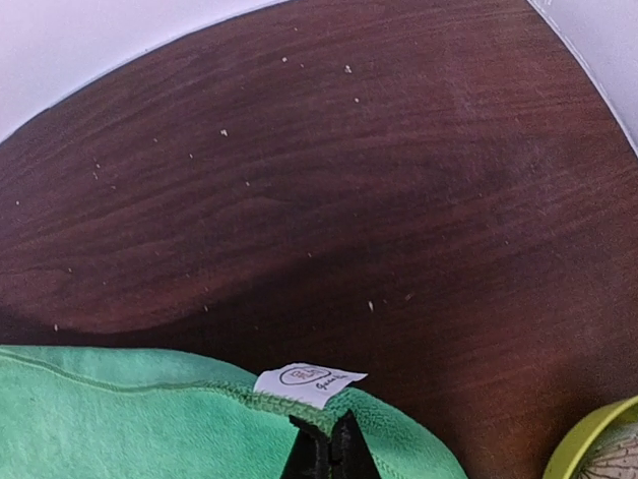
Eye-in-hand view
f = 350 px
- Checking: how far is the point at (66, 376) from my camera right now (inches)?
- 8.1 inches
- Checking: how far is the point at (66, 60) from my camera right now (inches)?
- 12.1 inches
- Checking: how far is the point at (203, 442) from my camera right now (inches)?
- 6.9 inches
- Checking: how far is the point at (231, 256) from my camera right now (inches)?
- 8.8 inches
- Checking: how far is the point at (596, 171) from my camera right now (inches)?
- 7.8 inches
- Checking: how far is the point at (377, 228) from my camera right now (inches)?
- 8.4 inches
